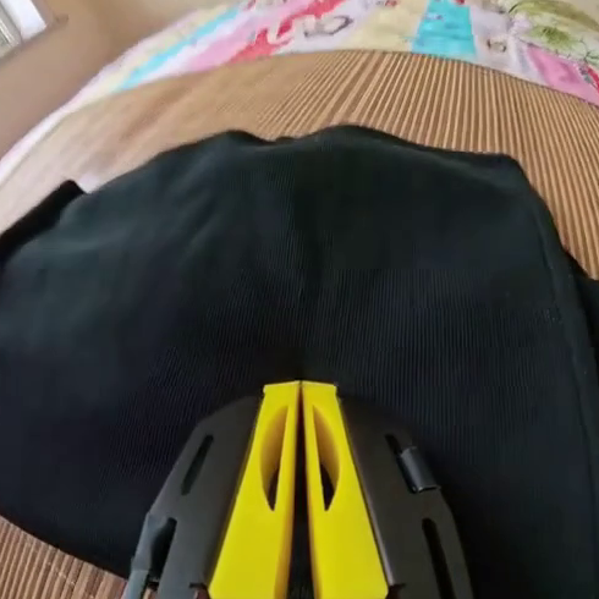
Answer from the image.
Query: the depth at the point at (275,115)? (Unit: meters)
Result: Maybe 0.350 meters.
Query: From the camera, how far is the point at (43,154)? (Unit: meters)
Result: The camera is 0.527 meters from the point at (43,154).
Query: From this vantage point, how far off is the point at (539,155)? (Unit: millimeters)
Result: The depth is 262 millimeters.
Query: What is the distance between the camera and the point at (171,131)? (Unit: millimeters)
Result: Its depth is about 390 millimeters.
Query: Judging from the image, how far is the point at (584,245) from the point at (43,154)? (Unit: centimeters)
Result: The distance is about 77.8 centimeters.
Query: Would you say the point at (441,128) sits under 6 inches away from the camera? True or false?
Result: false
